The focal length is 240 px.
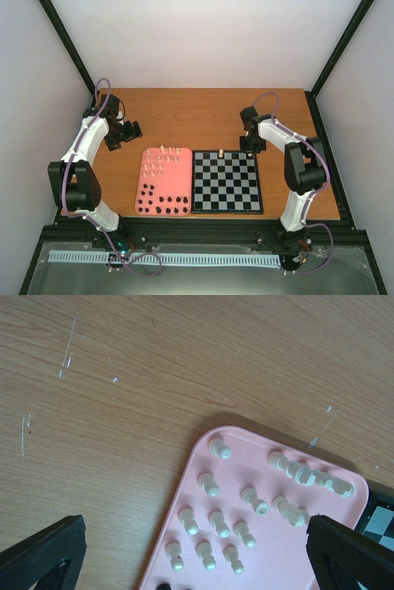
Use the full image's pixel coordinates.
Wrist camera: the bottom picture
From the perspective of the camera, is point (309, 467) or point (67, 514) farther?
point (309, 467)

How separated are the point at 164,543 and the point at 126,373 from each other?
0.16 meters

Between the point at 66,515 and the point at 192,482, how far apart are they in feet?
0.38

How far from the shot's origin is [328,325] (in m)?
0.23

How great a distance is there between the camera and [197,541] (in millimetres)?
246

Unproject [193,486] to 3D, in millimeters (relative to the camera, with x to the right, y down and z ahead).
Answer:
(-1, 41, 230)

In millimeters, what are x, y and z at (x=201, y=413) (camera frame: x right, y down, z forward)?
(6, -27, 218)

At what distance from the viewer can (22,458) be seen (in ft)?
0.63

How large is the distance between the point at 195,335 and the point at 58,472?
6.41 inches

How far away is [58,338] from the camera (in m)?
0.18

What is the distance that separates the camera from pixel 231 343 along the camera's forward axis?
210 millimetres

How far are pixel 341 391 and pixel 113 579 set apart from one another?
0.985 ft

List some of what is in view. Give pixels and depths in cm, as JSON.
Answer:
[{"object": "tray", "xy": [240, 461], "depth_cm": 23.6}]

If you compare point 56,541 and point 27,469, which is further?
point 27,469

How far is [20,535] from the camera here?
20.4cm

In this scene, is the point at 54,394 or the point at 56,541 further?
the point at 54,394

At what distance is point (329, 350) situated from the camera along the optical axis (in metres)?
0.23

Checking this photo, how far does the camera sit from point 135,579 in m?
0.24
